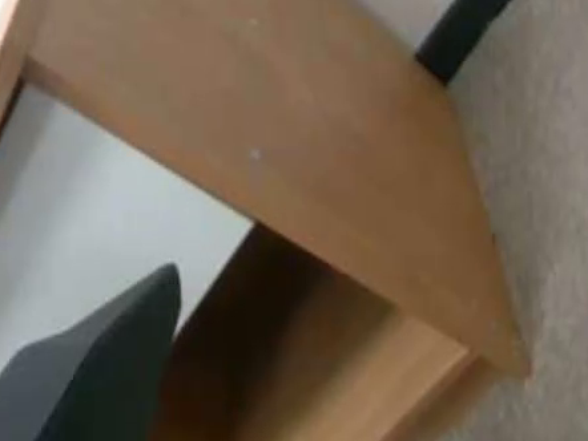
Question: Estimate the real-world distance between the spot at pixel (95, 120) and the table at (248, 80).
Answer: 13.5 cm

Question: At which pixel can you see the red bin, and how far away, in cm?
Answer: Not in frame

